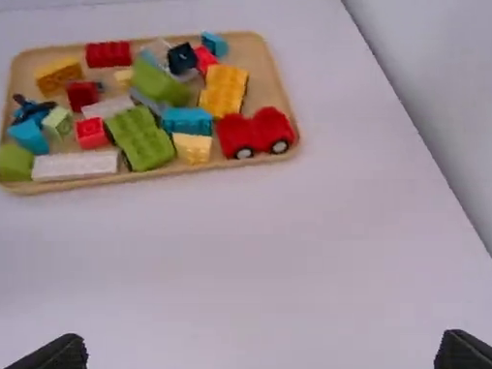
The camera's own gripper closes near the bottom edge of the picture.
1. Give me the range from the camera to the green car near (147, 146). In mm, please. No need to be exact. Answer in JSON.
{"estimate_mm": 464}
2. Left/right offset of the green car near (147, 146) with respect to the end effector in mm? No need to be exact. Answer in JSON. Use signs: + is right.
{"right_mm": -142}
